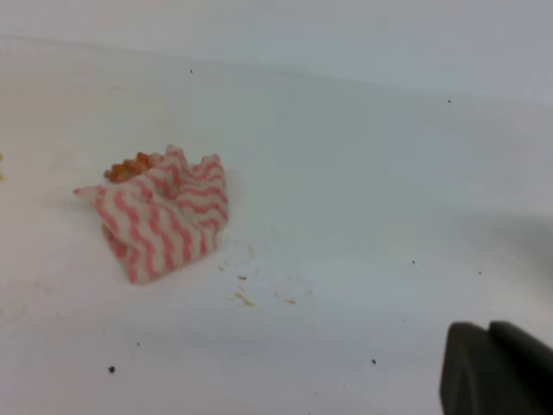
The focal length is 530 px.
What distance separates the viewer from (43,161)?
39.0 cm

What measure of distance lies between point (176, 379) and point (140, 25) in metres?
0.385

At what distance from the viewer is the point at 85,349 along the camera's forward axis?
28.0 cm

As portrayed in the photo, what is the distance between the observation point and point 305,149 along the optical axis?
18.46 inches

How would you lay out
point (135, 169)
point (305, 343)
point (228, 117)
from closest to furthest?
point (305, 343), point (135, 169), point (228, 117)

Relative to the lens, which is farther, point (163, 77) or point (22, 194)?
point (163, 77)

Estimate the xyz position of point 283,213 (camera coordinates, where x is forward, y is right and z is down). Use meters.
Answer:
(0.396, 0.005, 0.005)

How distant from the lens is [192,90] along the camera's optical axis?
1.661ft

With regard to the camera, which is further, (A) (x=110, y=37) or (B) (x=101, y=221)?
(A) (x=110, y=37)

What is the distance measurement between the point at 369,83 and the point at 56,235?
1.252 ft

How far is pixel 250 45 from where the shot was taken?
0.559 m

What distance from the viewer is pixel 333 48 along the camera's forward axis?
22.39 inches

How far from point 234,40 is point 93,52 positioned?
14.0 cm

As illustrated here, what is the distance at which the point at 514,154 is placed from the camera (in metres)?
0.530

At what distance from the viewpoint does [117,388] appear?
266mm

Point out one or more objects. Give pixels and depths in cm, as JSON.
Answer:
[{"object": "rag", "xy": [162, 211], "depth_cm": 33.4}]

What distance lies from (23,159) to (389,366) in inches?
11.48

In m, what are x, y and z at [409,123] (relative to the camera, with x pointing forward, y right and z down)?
(0.537, 0.133, -0.083)
